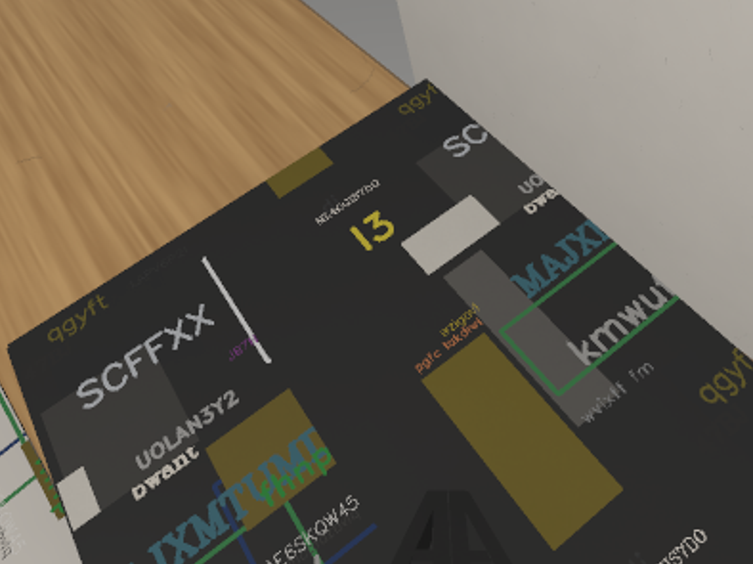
Estimate how far the book sits to the left or right of the gripper tips. Reply in plain English.
=> Measured left/right from the fingertips, the book sits 0.014 m to the right.
in gripper-cam coordinates, is the book an up move or a down move? Reply in plain English.
=> The gripper, to aim squarely at the book, must move in the image up.
How far is the point at (27, 368) from where the fingertips are? Reply in plain English.
=> From the fingertips, the distance to the point at (27, 368) comes to 0.107 m.
